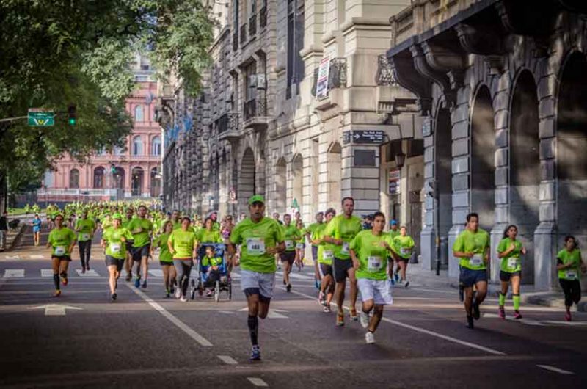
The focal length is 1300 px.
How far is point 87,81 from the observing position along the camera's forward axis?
5009 centimetres

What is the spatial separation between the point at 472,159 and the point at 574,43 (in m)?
7.93

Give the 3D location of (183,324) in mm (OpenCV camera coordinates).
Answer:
(-1714, 2011, 20172)

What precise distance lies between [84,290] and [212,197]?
46016 millimetres

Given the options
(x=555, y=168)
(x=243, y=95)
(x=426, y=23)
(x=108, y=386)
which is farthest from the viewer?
(x=243, y=95)

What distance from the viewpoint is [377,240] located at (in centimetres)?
1778

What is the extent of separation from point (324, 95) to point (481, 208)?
12.2 meters

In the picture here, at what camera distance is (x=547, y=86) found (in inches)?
1127

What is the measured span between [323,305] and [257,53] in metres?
37.3

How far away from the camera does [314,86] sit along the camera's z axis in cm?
4869

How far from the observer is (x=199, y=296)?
27562mm

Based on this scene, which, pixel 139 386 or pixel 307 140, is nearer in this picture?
pixel 139 386

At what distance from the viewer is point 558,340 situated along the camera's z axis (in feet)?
59.8

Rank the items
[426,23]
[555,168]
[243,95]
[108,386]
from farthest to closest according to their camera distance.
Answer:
[243,95]
[426,23]
[555,168]
[108,386]

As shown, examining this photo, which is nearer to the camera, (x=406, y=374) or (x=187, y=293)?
(x=406, y=374)

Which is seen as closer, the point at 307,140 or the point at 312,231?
the point at 312,231

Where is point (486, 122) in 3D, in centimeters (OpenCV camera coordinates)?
(507, -190, 3422)

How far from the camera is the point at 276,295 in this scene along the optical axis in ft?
92.6

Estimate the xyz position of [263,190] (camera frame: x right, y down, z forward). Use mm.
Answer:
(-1410, -191, 61656)

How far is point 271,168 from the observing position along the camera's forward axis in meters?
58.2

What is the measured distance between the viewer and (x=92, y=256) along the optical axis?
182ft

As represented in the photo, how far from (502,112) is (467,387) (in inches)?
770

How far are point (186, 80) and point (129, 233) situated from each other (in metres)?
17.6
